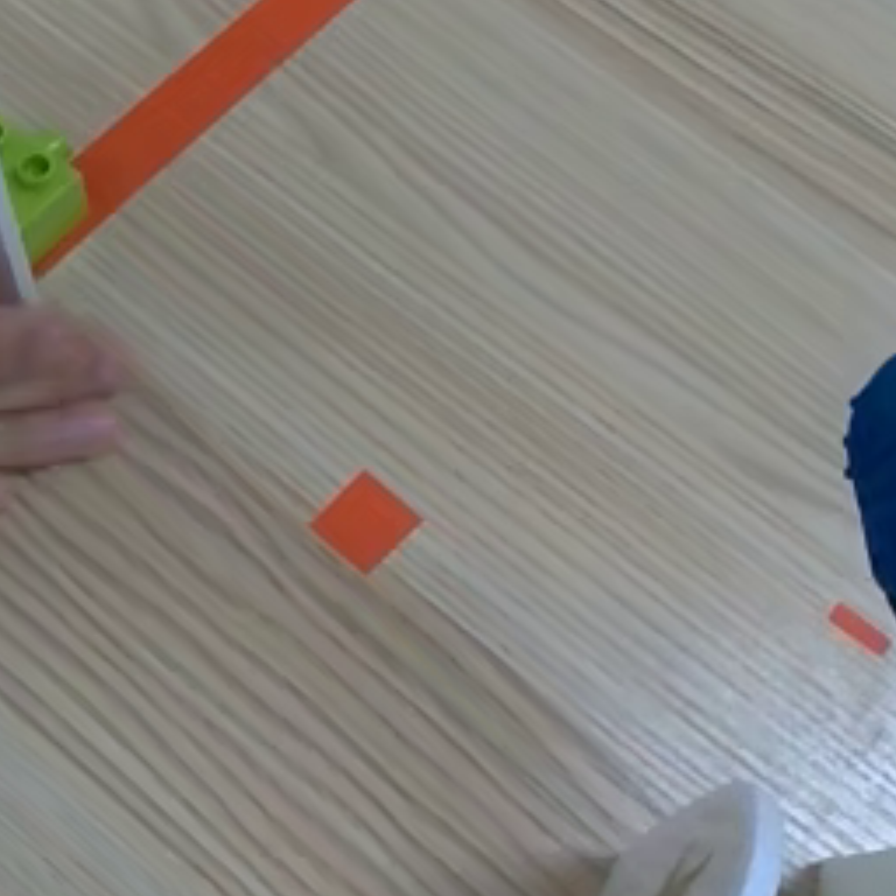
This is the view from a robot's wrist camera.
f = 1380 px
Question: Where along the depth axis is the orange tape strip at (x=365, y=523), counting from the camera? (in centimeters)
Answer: 33.2

